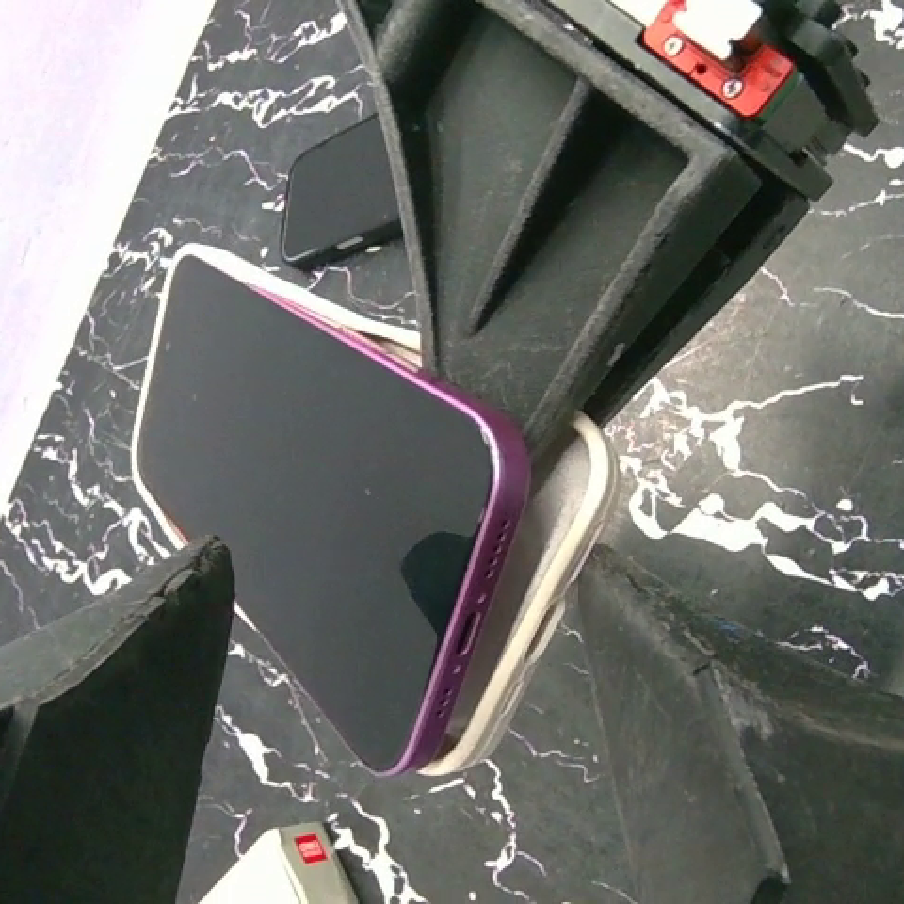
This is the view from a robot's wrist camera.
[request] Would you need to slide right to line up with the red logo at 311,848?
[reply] nope
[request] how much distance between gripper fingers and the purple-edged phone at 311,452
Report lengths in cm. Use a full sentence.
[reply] From the fingertips, the distance to the purple-edged phone at 311,452 comes to 3.4 cm.
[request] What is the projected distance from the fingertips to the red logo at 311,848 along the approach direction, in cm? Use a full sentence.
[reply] Moving straight along its axis, the tool tip reaches the level of the red logo at 311,848 after 1.2 cm.
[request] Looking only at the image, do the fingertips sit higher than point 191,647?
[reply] Yep.
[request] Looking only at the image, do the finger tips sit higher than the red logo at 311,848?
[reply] Yep.
